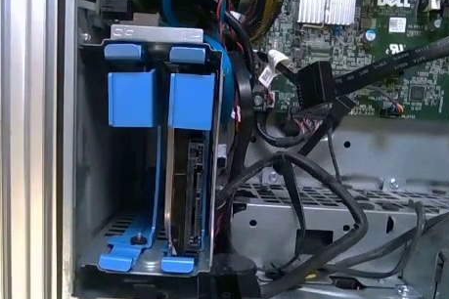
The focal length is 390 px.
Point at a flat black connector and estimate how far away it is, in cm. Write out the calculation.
Location: (317, 83)
Endpoints: (311, 64), (318, 103)
Span in the image = √((318 - 311)² + (103 - 64)²) = 40 px
Physical span ≈ 1.3 cm
Distance from the camera = focal length · physical span / span in the image = 390 · 1.3 / 40 = 12.7 cm
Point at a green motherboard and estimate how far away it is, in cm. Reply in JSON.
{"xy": [390, 21], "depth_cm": 30.6}
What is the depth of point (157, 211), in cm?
23.5
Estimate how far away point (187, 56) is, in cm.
17.9
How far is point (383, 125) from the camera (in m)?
0.331
